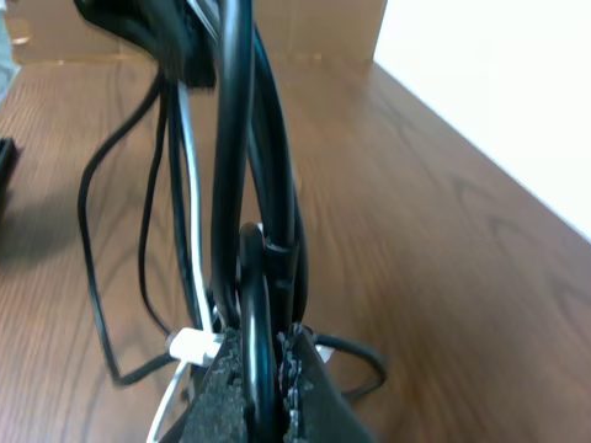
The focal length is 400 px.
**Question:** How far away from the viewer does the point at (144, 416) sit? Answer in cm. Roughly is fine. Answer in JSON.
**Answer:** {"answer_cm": 31}

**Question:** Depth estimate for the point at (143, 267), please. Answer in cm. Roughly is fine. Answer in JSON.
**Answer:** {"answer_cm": 42}

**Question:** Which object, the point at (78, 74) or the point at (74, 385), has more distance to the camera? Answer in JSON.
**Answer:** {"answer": "point at (78, 74)"}

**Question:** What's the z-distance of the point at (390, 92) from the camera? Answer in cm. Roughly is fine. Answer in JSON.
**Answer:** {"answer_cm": 86}

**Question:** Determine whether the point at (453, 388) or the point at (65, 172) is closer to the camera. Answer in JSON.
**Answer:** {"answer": "point at (453, 388)"}

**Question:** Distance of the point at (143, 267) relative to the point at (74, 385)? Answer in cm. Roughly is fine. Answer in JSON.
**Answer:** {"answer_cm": 14}

